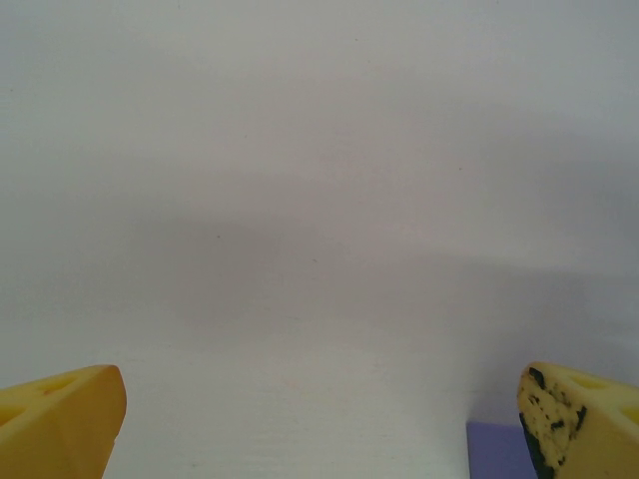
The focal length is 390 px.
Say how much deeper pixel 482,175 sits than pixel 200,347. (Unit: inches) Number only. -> 4.0
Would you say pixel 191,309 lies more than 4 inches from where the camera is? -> yes
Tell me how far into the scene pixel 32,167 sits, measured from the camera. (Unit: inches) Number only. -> 8.9
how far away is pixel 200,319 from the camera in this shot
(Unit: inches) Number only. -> 8.7
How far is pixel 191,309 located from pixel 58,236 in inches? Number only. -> 3.3
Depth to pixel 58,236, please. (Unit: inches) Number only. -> 8.6
